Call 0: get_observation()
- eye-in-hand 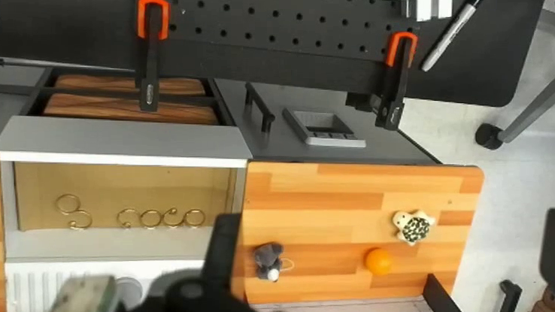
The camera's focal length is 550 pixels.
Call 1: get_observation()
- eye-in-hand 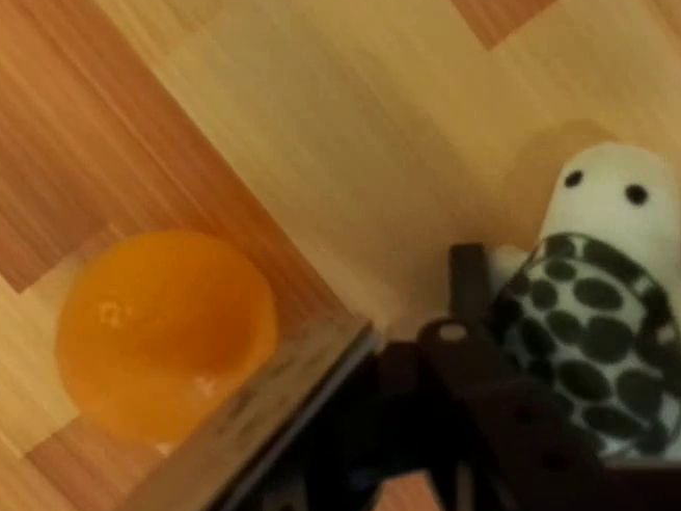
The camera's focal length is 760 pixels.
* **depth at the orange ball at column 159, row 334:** 0.162 m
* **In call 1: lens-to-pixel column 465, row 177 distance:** 0.180 m
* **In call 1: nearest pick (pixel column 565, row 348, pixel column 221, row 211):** pixel column 565, row 348
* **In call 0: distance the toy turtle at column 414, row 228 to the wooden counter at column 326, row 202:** 0.168 m
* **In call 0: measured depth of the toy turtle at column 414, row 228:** 0.905 m
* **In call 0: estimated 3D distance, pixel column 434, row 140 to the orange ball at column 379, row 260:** 0.848 m
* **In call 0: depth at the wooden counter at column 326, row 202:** 0.852 m
